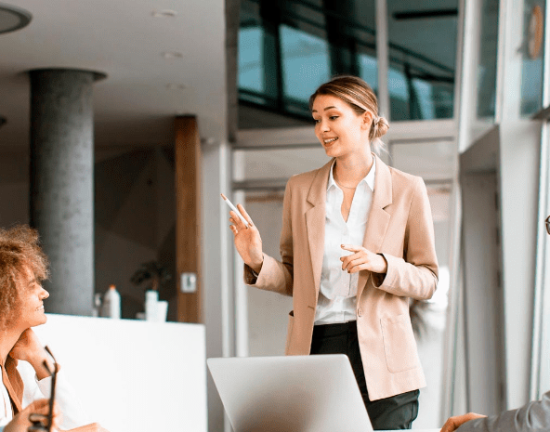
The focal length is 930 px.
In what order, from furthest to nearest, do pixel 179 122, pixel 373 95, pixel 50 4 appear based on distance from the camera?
pixel 179 122 > pixel 50 4 > pixel 373 95

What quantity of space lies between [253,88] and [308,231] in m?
7.16

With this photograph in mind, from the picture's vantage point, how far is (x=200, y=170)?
29.7 ft

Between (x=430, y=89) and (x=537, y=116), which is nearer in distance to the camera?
(x=537, y=116)

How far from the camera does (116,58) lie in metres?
6.30

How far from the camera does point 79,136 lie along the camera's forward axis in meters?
6.41

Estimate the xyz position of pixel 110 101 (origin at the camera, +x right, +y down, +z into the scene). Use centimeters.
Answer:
(-138, -95, 771)

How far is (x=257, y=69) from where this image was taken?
962cm

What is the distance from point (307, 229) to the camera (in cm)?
263

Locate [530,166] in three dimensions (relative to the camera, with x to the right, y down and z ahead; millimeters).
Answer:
(1796, -348, 6560)

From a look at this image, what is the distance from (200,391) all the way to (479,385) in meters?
2.41

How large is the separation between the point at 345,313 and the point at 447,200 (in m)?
6.96

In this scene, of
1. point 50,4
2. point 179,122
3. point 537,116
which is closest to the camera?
point 50,4

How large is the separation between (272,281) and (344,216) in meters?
0.28

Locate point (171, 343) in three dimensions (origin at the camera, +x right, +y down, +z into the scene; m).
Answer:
(-0.74, 0.91, 6.67)

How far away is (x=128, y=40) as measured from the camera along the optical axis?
5868mm

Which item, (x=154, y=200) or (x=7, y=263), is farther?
(x=154, y=200)

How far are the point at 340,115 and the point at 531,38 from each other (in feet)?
14.2

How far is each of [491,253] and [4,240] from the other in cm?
638

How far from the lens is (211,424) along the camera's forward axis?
927 cm

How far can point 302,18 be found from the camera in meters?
9.53

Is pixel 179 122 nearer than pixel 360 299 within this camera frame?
No

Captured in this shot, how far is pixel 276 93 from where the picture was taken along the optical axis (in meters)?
9.62
